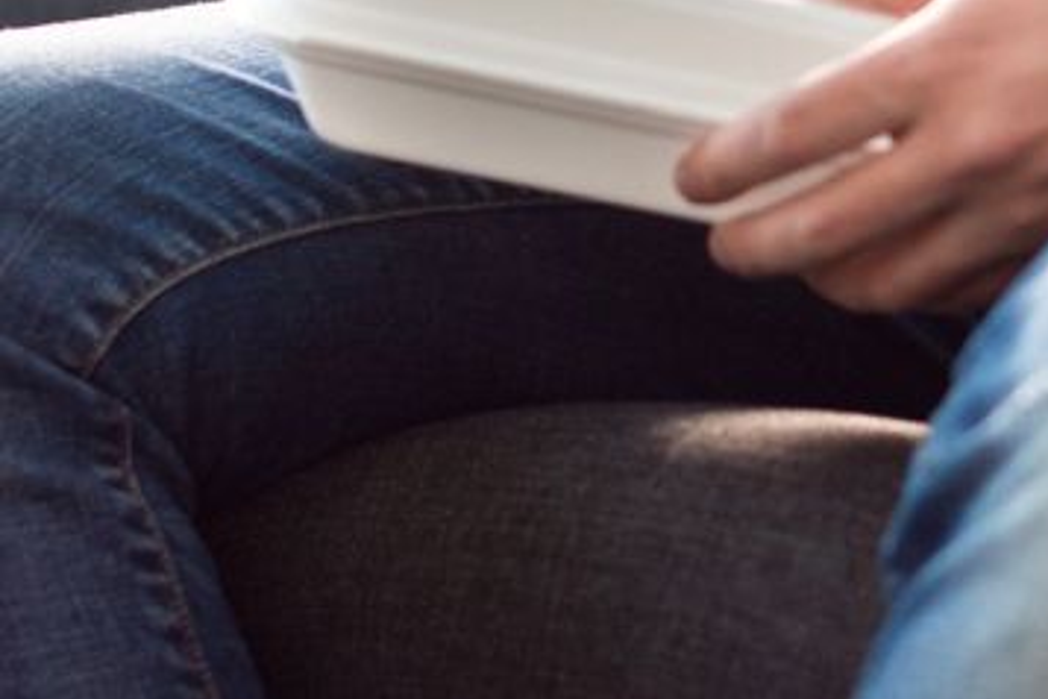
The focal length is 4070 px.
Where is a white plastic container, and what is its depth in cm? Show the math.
Position in the image: (544, 7)
Edges: (227, 1), (885, 19)
Size in the image = √((885 − 227)² + (19 − 1)²) = 658 px
Real size ≈ 18.5 cm
Distance from the camera = focal length × real size / size in the image = 4070 × 18.5 / 658 = 114.4 cm
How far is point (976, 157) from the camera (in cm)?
107.5
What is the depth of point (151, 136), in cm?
129.7
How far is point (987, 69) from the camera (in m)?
1.076
